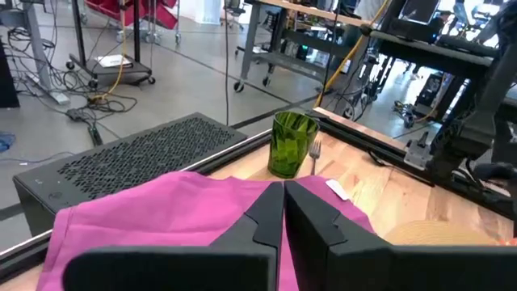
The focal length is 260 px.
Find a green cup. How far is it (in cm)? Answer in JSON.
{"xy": [284, 141], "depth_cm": 50.3}
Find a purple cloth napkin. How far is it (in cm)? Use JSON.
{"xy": [176, 211], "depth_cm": 39.8}
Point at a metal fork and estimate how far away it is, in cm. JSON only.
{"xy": [315, 153], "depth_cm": 63.9}
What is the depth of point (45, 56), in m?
2.112
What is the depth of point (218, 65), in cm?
369.1
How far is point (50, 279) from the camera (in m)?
0.287
